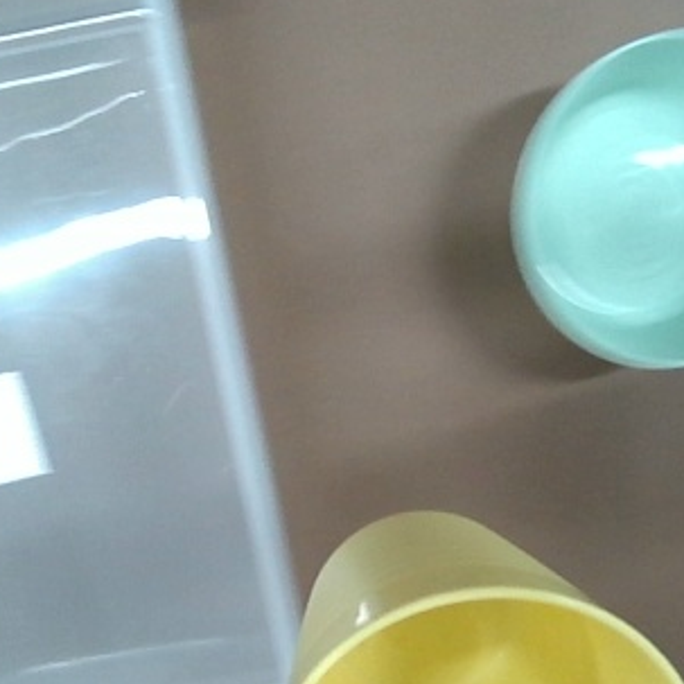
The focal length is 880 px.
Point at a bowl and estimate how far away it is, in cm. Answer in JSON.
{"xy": [682, 197], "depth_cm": 36.2}
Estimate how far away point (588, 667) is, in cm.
20.6
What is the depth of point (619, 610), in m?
0.405
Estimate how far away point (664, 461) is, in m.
0.389
